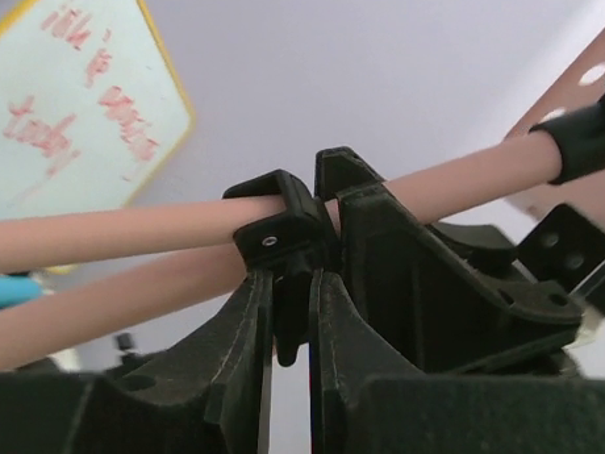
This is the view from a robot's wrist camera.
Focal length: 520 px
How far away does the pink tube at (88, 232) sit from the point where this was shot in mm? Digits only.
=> 133
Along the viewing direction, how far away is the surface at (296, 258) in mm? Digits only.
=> 154
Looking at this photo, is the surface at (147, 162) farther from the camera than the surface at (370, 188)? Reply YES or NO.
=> YES
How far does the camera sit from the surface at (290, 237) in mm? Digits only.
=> 151
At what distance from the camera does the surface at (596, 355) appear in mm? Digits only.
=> 682
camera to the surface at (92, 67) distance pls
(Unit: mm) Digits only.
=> 505
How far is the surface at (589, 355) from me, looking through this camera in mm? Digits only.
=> 682
